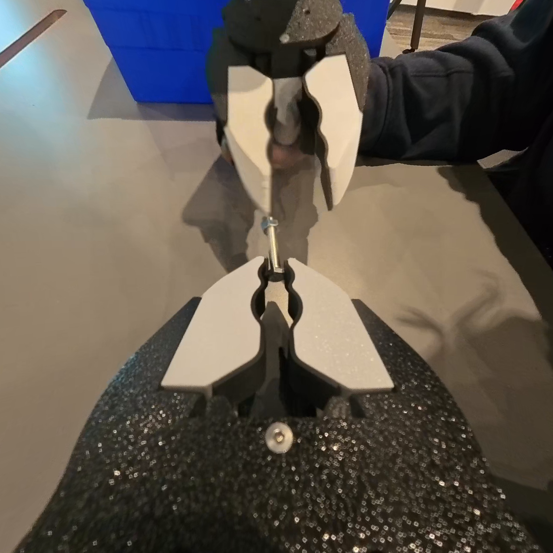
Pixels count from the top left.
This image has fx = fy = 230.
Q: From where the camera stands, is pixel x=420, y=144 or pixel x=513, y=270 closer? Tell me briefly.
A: That's pixel x=513, y=270.
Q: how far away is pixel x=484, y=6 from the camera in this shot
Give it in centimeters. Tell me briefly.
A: Depth: 278.9 centimetres.
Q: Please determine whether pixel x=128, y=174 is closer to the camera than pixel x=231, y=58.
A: no
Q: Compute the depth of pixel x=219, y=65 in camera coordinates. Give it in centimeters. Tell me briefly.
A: I'd estimate 14.0 centimetres.
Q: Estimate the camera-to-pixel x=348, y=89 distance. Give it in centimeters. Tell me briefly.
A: About 13.4 centimetres.
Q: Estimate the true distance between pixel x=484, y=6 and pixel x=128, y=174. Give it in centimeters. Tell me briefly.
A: Somewhere around 484.3 centimetres.
